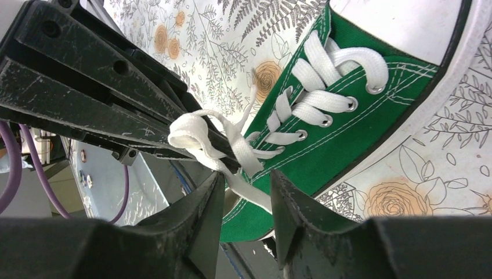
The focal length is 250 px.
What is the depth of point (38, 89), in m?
0.118
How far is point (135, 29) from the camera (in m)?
0.421
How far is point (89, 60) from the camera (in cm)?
12.3
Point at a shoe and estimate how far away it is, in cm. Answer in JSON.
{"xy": [375, 70], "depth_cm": 12.8}
